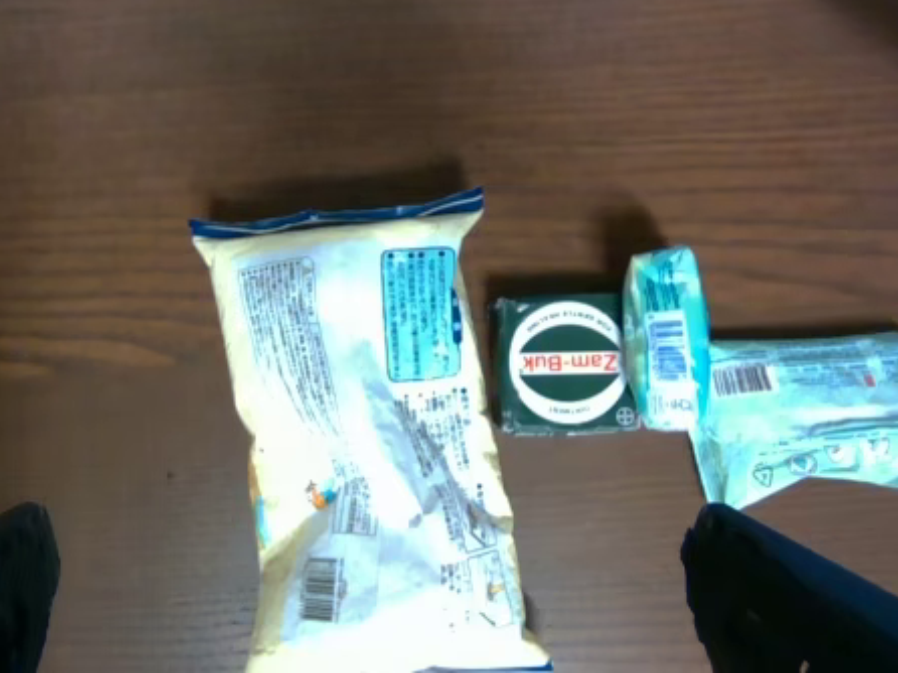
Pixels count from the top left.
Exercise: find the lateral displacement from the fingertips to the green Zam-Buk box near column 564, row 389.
Right by 3.6 inches.
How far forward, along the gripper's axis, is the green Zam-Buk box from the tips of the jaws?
7.1 inches.
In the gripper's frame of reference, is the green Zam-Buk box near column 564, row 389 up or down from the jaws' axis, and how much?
Down by 3.5 inches.
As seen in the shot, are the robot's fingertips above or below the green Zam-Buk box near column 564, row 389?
Below.
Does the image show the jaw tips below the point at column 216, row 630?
No.
